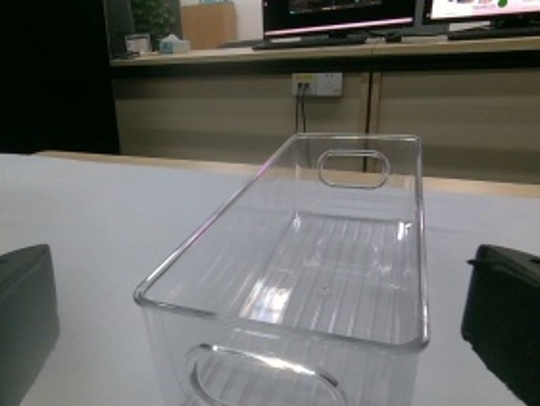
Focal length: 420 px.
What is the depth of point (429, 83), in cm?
134.6
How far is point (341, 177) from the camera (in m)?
0.37
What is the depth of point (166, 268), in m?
0.17
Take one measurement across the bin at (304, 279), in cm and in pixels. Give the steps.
Real size ≈ 10.0 cm
Opposite edges: (133, 297), (427, 297)
Size in pixels = 427 − 133 = 294 px
